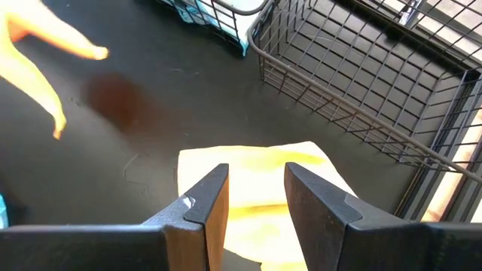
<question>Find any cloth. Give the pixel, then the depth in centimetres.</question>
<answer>(252,189), 31.5 cm</answer>
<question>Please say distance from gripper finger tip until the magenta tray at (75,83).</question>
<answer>not in frame</answer>
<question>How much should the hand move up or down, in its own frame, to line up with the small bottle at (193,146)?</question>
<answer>not in this picture</answer>
